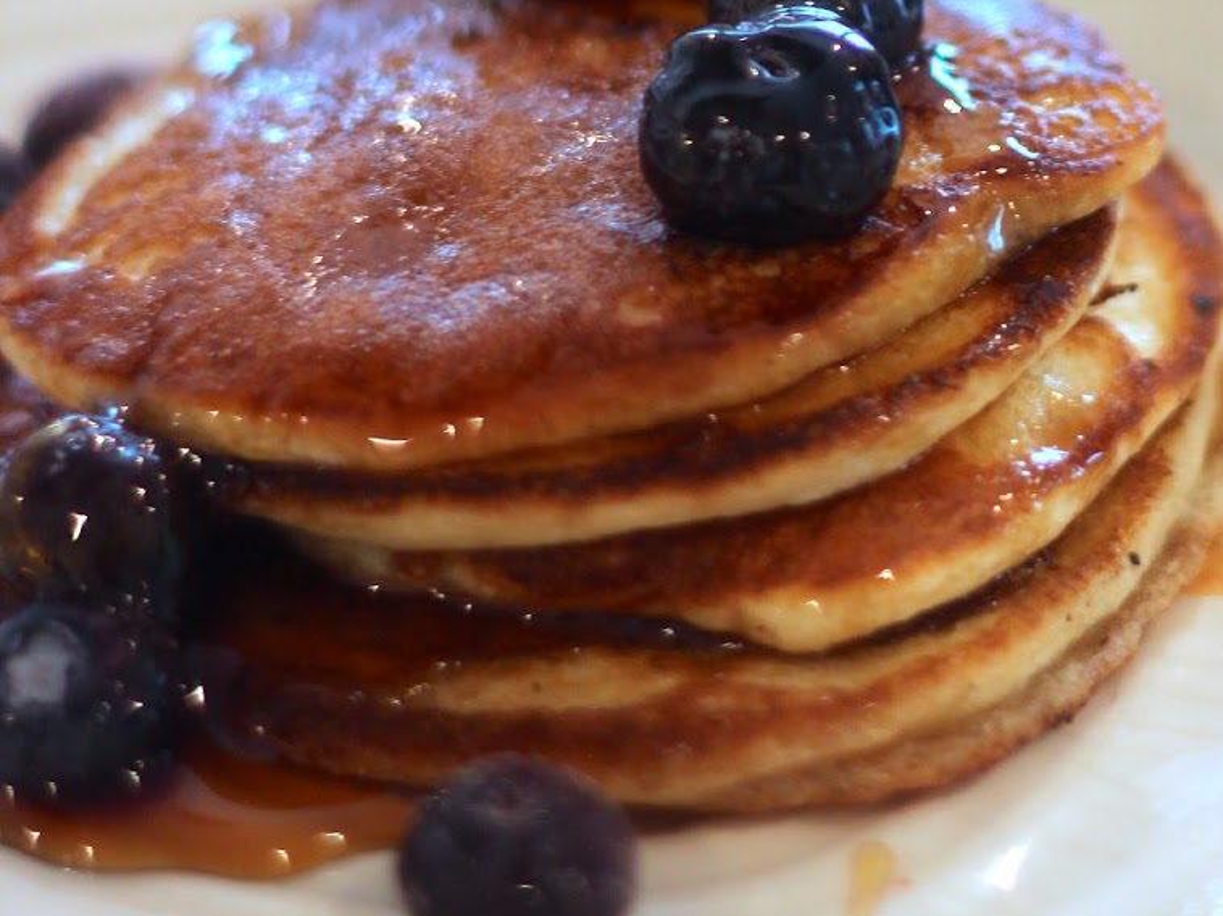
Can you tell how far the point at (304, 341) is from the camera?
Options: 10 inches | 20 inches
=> 10 inches
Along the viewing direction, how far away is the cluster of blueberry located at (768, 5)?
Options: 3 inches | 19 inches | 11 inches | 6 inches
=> 11 inches
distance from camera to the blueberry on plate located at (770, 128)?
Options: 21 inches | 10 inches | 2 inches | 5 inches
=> 10 inches
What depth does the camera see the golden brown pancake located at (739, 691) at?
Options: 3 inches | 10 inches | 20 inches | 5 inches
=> 10 inches
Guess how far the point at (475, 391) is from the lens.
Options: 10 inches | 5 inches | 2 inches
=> 10 inches
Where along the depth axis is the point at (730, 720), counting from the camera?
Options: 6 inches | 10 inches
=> 10 inches
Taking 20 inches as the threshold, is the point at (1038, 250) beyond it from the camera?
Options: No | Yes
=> No
